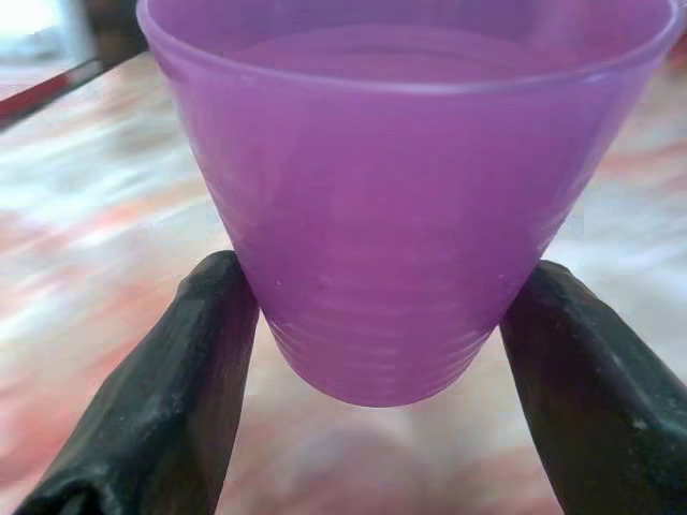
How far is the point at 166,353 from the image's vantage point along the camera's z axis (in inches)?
2.38

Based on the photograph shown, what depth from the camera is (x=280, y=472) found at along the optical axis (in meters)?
0.140

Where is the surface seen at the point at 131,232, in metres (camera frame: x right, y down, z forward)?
(-0.136, -0.012, 0.275)

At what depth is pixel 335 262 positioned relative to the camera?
0.060 m

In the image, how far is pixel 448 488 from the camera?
134 millimetres

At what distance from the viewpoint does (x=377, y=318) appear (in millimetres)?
68

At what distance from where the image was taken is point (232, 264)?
85 mm

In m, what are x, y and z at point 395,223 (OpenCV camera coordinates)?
(0.006, -0.003, 0.054)

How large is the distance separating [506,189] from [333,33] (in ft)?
0.179

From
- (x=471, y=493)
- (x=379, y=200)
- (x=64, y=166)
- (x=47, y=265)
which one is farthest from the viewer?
(x=64, y=166)

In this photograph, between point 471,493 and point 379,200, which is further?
point 471,493

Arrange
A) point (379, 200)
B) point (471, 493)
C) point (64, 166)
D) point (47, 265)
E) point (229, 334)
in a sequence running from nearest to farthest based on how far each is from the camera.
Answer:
point (379, 200), point (229, 334), point (471, 493), point (47, 265), point (64, 166)

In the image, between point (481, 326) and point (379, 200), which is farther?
point (481, 326)

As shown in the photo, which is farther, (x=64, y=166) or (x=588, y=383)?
(x=64, y=166)

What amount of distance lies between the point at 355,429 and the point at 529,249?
0.111m

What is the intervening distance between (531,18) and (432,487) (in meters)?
0.128

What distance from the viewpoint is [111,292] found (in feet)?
0.733

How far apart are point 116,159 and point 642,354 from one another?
0.415m

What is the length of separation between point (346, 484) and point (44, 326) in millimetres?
160

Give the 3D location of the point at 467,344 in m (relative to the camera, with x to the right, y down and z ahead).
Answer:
(0.023, 0.018, 0.084)

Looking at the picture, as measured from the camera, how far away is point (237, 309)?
79 millimetres

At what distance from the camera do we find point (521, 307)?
0.082m
